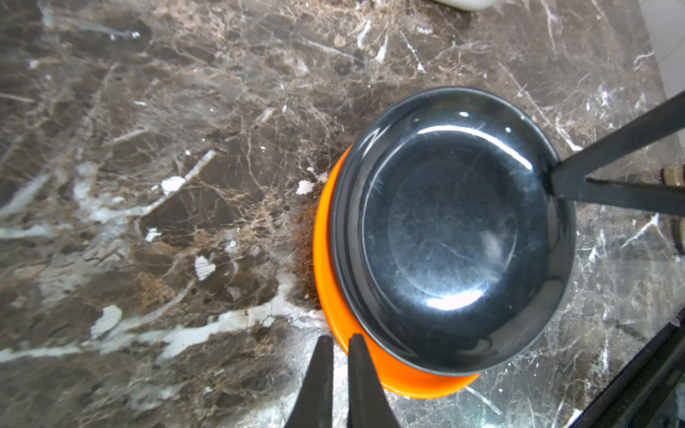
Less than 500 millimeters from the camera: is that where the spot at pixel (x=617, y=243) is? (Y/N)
Y.
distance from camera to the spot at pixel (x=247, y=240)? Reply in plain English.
The image puts the spot at pixel (x=247, y=240) at a depth of 123 millimeters.
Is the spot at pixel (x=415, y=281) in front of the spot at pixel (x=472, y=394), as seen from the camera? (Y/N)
Y.
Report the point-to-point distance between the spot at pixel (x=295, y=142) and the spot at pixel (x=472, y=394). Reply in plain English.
The spot at pixel (x=295, y=142) and the spot at pixel (x=472, y=394) sit about 195 millimeters from each other.
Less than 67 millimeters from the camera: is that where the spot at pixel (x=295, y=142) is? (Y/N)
N.
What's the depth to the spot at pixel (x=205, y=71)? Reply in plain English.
The distance from the camera to the spot at pixel (x=205, y=71) is 125 millimeters.
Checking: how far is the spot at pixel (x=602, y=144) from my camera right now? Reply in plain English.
Relative to the camera, the spot at pixel (x=602, y=144) sits at a depth of 127 millimeters.
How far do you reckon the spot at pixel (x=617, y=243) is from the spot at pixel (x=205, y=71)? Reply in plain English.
The segment joining the spot at pixel (x=617, y=243) and the spot at pixel (x=205, y=71) has a length of 411 millimeters.
